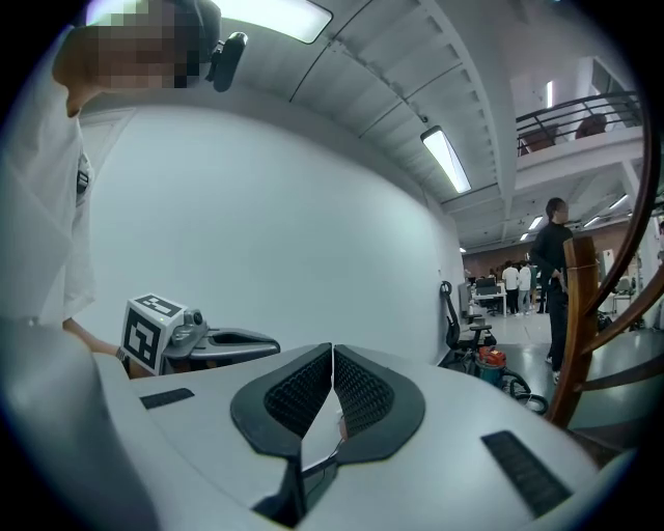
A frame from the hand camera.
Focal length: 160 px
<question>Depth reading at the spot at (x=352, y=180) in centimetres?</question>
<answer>approx. 107.3 cm</answer>
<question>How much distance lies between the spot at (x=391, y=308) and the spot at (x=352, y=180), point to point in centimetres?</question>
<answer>approx. 100.0 cm</answer>
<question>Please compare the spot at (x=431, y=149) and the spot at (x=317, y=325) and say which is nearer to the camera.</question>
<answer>the spot at (x=317, y=325)</answer>
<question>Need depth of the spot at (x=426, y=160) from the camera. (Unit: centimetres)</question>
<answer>approx. 154.7 cm</answer>
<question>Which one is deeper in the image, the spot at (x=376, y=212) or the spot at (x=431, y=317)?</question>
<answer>the spot at (x=431, y=317)</answer>
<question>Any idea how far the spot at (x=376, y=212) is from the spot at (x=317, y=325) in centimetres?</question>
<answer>approx. 93.9 cm</answer>
